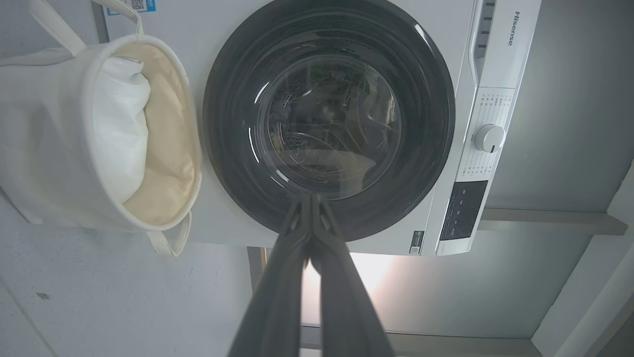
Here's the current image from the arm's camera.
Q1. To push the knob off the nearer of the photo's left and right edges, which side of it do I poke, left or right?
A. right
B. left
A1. B

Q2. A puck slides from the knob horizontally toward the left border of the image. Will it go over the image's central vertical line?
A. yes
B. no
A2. A

